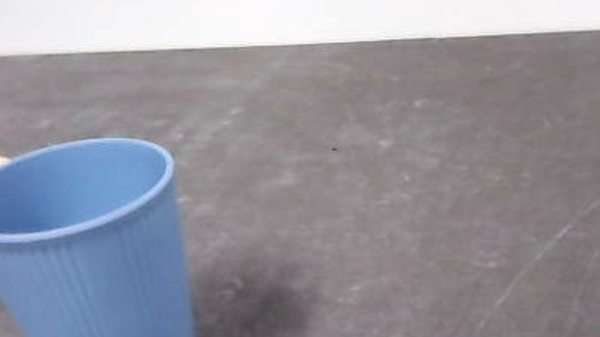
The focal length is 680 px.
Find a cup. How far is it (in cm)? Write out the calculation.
Pixel: (72, 231)
Opposite edges: (20, 328), (180, 231)
Apparent size = sqrt((180 - 20)^2 + (328 - 231)^2) = 187 px
Physical size: about 6.8 cm
Distance = focal length * physical size / apparent size = 680 * 6.8 / 187 = 24.7 cm
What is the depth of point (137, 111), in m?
0.630
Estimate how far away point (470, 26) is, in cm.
71.2
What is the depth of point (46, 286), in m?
0.239
